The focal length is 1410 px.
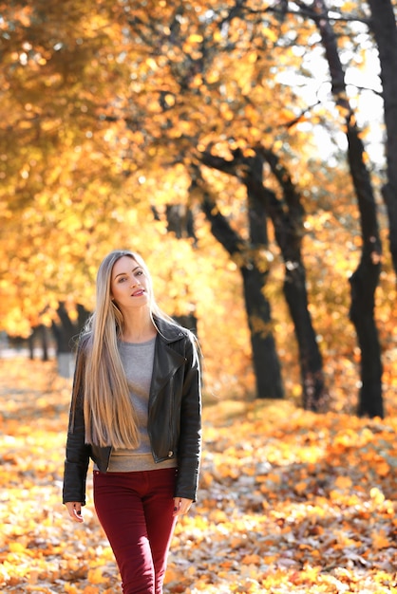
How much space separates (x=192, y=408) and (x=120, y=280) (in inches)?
28.9

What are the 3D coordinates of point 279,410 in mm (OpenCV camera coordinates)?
(1519, 2124, 26342)

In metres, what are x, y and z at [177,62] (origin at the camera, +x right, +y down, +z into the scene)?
(-0.34, -3.79, 22.71)

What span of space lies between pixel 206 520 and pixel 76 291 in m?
17.8

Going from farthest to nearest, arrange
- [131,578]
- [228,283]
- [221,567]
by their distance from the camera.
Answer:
[228,283] → [221,567] → [131,578]

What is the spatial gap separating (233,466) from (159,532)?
1033 centimetres

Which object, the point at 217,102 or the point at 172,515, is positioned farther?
the point at 217,102

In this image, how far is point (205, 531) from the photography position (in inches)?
473

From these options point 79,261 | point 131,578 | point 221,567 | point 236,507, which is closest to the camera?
point 131,578

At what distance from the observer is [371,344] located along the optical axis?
23.1 meters

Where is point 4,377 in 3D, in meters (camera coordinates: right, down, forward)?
(-9.15, 3.78, 66.32)

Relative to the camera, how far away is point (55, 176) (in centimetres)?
2251

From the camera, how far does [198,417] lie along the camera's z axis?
22.6ft

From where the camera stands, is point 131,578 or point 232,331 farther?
point 232,331

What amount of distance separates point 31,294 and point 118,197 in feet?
38.5

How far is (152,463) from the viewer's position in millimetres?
6635

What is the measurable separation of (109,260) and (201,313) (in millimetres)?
30164

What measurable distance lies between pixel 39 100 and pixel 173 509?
1357 centimetres

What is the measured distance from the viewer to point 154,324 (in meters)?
7.14

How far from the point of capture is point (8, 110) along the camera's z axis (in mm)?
21376

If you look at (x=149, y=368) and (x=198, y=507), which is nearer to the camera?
(x=149, y=368)

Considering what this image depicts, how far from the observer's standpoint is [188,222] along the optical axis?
35.9 metres

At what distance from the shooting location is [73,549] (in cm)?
1089
